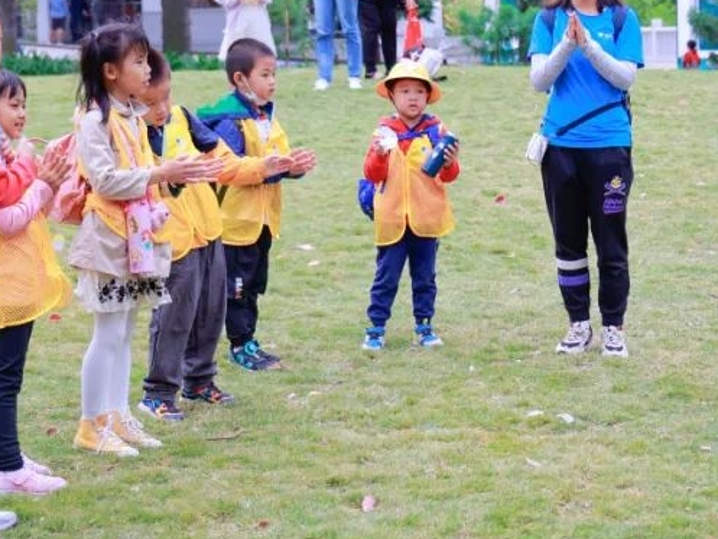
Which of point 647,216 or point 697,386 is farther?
point 647,216

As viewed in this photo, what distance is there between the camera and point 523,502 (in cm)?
596

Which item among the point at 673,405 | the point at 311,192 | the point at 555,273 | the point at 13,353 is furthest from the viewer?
the point at 311,192

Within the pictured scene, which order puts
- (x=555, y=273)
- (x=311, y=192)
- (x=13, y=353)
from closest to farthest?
1. (x=13, y=353)
2. (x=555, y=273)
3. (x=311, y=192)

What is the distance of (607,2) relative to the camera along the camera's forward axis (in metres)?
7.86

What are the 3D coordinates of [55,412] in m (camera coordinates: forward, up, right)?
(7.62, -0.66, -1.40)

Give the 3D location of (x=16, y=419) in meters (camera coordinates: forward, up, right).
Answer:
(6.82, -0.62, -1.41)

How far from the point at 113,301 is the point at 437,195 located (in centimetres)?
229

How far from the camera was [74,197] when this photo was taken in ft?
21.3

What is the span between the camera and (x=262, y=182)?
25.8ft

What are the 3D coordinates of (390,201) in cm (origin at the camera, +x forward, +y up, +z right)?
(828, 35, 16)

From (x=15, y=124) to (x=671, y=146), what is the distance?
8239 mm

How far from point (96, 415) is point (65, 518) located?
0.90 metres

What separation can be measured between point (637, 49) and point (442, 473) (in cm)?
258

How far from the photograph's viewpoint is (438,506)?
19.6 ft

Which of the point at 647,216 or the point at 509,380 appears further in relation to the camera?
the point at 647,216

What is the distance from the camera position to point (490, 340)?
28.6 ft

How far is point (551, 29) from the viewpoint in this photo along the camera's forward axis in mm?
7810

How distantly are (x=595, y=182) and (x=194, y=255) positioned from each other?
1995mm

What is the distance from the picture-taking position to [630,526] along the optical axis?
562 cm

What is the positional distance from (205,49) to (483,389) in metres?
33.4

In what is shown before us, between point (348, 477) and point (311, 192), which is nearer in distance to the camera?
point (348, 477)

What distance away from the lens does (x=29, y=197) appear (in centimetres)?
590
